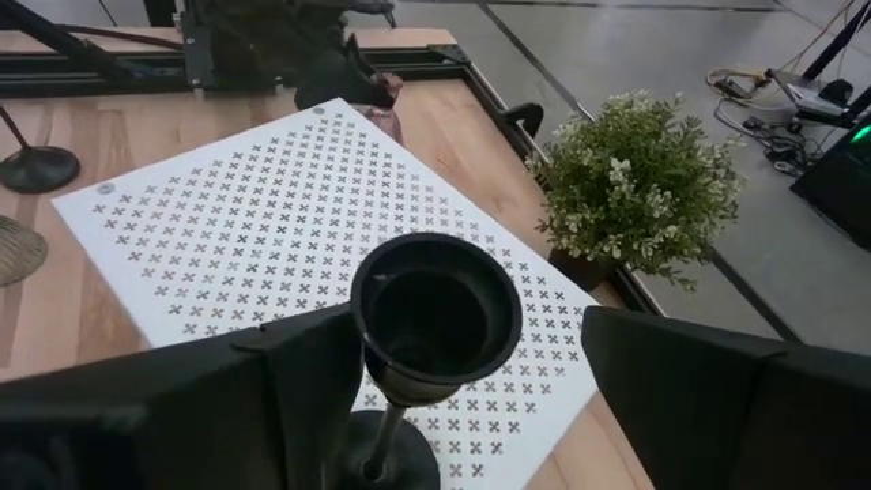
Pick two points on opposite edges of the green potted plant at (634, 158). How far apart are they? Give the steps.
True span ≈ 16.2 cm
Edge pixels: (633, 93), (636, 268)
Apparent span = √((636 − 633)² + (268 − 93)²) = 175 px
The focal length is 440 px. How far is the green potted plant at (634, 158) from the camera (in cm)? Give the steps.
Distance from the camera = focal length × true span ÷ apparent span = 440 × 16.2 ÷ 175 = 40.7 cm
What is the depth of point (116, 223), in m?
0.276
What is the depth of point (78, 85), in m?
0.557
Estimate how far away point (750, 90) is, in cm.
330.0
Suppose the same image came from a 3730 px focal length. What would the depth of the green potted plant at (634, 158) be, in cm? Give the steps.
Distance from the camera = focal length × true span ÷ apparent span = 3730 × 16.2 ÷ 175 = 345.3 cm
